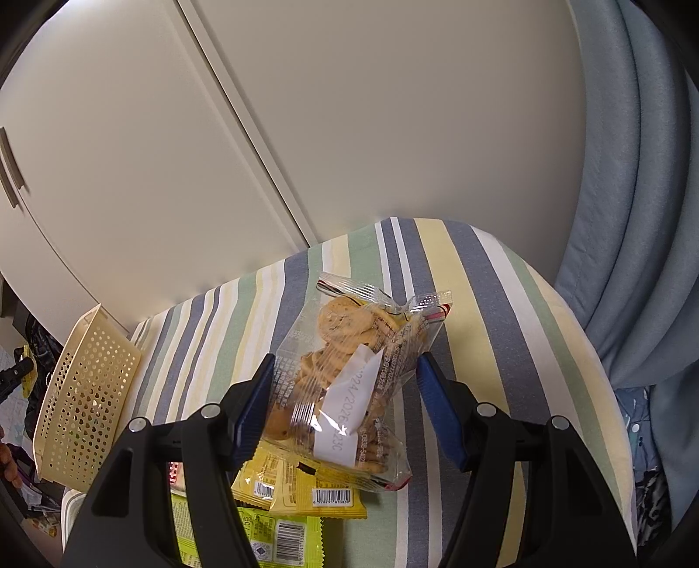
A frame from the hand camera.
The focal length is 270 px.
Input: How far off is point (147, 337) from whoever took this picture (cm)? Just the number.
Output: 34.2
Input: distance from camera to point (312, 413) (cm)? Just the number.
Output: 9.0
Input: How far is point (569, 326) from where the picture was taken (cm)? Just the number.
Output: 14.3
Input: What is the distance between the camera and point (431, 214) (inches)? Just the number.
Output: 11.6
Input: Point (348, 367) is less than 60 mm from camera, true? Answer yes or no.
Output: no
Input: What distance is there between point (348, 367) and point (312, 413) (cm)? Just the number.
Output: 2.3
